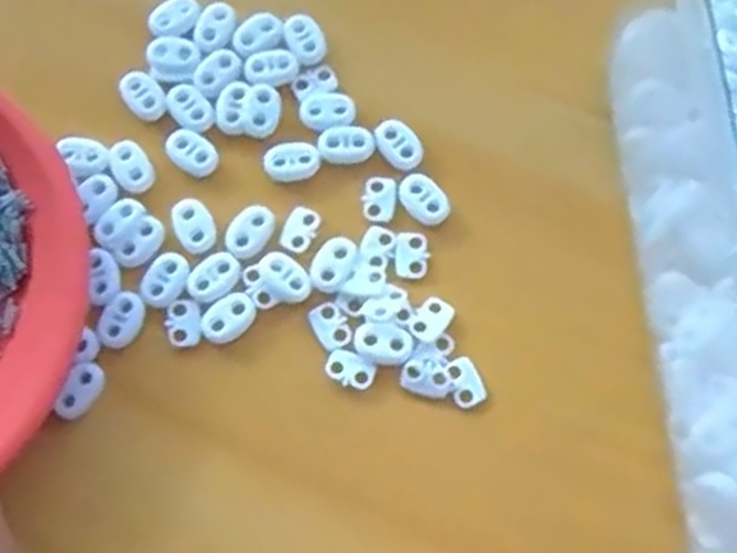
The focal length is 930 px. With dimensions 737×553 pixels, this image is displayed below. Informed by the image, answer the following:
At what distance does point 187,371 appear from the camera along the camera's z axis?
0.350 meters

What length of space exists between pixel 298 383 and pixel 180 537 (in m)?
0.070

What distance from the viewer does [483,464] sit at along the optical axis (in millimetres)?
343

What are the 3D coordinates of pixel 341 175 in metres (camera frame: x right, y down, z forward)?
(-0.012, -0.040, 0.374)

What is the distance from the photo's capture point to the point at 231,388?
34.8 cm

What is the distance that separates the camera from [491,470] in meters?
0.342

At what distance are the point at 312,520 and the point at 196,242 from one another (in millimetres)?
116

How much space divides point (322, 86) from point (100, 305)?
0.415ft

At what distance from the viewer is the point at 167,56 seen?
38.4cm

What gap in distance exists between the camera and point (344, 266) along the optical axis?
0.360 metres

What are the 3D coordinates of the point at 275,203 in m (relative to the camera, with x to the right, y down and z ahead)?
(-0.038, -0.029, 0.369)

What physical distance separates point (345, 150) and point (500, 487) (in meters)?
0.145

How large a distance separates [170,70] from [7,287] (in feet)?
0.359

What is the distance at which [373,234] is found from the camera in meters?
0.367

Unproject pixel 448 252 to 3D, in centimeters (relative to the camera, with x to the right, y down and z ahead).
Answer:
(3.1, -0.9, 36.5)

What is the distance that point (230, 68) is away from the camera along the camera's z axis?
1.258ft

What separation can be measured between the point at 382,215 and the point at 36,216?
5.25 inches

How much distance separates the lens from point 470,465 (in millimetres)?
343
